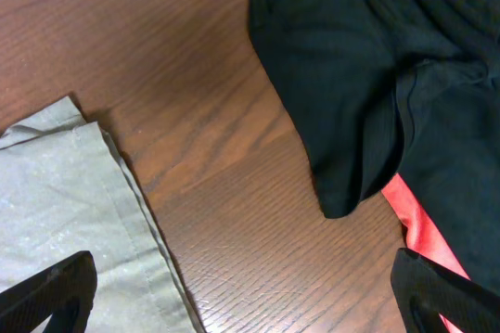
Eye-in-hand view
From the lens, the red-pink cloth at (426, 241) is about 249 millimeters away.
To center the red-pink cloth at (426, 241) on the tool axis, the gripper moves 153 millimeters right and 91 millimeters down.
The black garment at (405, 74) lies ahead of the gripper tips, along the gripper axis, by 174 millimeters.
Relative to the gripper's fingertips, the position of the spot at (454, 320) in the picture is lower.
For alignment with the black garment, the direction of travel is right.
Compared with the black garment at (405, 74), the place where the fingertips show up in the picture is lower.
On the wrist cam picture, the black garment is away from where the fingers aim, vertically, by 38 millimeters up.
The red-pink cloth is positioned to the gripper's right.
